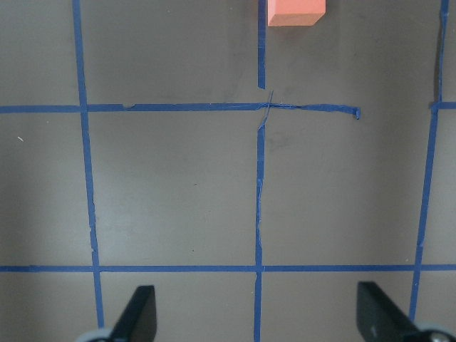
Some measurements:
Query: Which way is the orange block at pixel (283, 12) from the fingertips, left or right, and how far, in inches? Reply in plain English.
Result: Measured left/right from the fingertips, the orange block at pixel (283, 12) sits 1.9 inches to the right.
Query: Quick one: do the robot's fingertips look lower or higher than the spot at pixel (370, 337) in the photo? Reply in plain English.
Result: In the photo, the robot's fingertips appear higher than the spot at pixel (370, 337).
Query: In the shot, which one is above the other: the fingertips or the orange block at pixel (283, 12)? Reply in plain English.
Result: In the shot, the orange block at pixel (283, 12) is above the fingertips.
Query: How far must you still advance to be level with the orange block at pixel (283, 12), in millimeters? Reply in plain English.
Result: Only counting the approach direction, the orange block at pixel (283, 12) is forward of the fingertip plane by 237 millimeters.
